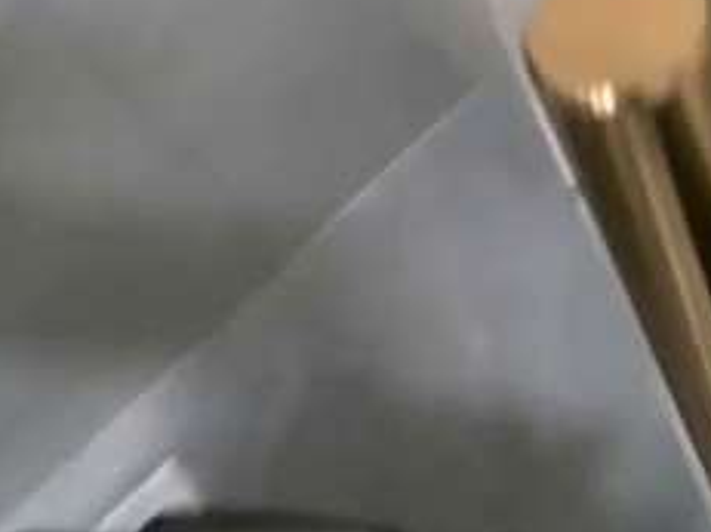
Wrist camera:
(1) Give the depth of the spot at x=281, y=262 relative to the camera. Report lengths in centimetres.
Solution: The depth is 97.4 centimetres.
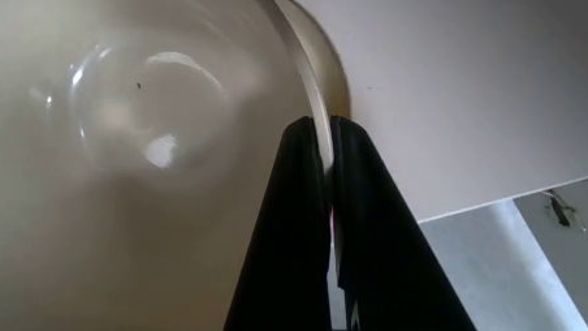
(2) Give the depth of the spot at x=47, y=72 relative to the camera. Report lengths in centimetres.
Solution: The depth is 18.0 centimetres.
